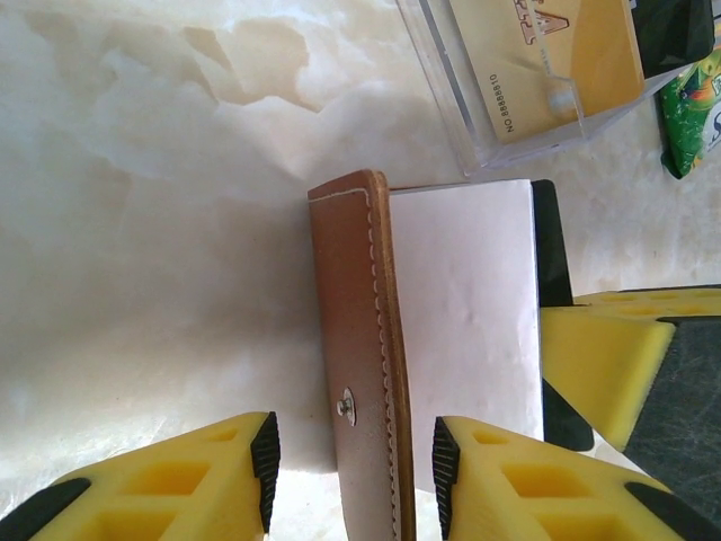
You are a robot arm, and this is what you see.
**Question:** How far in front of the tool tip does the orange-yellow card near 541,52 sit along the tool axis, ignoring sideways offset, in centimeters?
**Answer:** For the fingertips to be even with the orange-yellow card near 541,52, the arm must advance 12.2cm.

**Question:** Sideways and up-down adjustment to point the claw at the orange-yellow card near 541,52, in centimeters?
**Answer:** You point straight at the orange-yellow card near 541,52 after moving 7.1cm to the right and 7.4cm up.

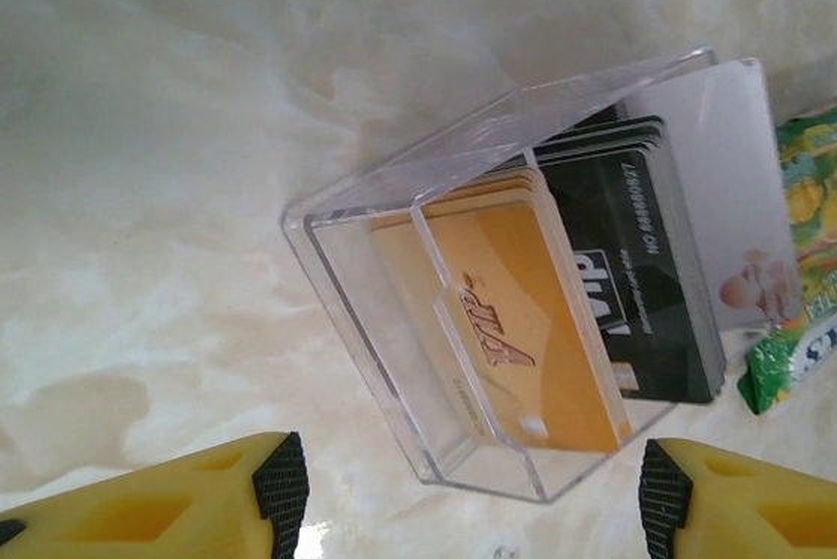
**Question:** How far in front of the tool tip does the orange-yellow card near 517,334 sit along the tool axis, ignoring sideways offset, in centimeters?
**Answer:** For the fingertips to be even with the orange-yellow card near 517,334, the arm must advance 7.0cm.

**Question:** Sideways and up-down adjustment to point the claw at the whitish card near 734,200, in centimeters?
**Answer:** You point straight at the whitish card near 734,200 after moving 7.8cm to the right and 0.8cm up.

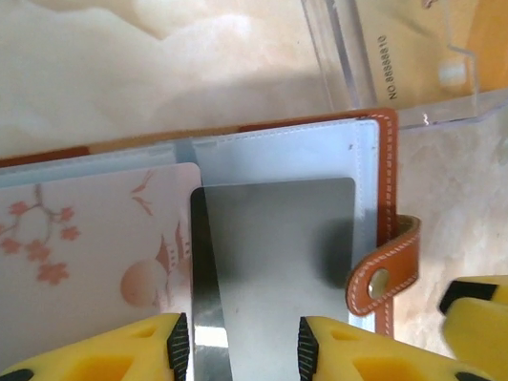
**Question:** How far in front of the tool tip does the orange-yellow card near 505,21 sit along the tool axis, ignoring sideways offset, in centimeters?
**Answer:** For the fingertips to be even with the orange-yellow card near 505,21, the arm must advance 6.4cm.

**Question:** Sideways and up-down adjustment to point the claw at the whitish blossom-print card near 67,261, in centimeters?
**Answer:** You point straight at the whitish blossom-print card near 67,261 after moving 4.1cm to the left and 2.1cm up.

